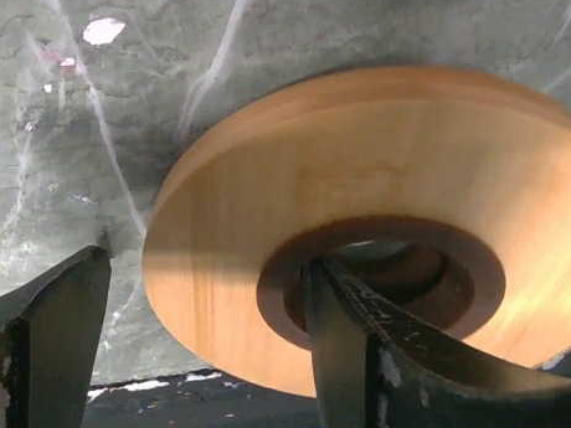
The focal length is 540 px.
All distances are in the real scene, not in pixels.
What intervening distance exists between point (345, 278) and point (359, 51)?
52mm

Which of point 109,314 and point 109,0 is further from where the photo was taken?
point 109,314

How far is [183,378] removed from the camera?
202mm

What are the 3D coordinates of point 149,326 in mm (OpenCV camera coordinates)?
(-46, 38, 177)

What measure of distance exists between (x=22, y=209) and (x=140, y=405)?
10.8 centimetres

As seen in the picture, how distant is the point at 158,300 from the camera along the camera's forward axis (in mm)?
134

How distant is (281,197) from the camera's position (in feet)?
0.384

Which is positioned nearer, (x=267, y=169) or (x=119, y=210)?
(x=267, y=169)

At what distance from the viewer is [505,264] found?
0.447 ft

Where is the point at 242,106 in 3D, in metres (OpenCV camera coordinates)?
(-0.010, -0.026, 0.127)

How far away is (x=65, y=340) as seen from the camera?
0.104 metres

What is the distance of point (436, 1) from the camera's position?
0.120m

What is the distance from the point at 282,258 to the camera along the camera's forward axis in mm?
129

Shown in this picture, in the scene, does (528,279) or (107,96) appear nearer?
(107,96)

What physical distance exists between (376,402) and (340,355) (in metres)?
0.022

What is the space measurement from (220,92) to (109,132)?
28 mm

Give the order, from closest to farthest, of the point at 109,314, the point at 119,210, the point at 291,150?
the point at 291,150 → the point at 119,210 → the point at 109,314

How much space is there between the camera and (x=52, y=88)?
113 millimetres

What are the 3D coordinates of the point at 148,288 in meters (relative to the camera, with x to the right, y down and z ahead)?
(-0.034, 0.018, 0.130)

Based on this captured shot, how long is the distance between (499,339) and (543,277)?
25 millimetres

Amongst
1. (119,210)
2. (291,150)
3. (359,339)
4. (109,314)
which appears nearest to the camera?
(359,339)

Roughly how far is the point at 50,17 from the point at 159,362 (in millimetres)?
129

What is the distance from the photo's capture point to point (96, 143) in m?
0.125
